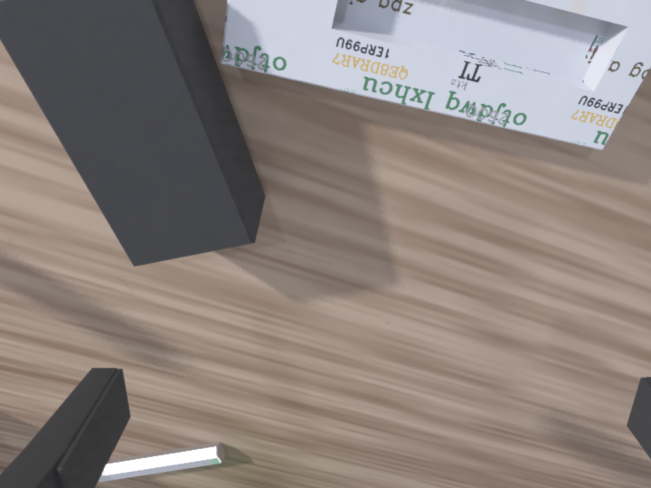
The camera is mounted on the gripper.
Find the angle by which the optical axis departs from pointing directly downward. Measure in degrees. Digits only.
36
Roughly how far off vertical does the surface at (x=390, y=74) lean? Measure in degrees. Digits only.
90
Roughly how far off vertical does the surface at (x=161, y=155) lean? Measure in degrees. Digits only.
90
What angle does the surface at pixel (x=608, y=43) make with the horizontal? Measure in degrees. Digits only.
90
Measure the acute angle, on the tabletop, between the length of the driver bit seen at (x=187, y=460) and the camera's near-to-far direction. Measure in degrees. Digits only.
72
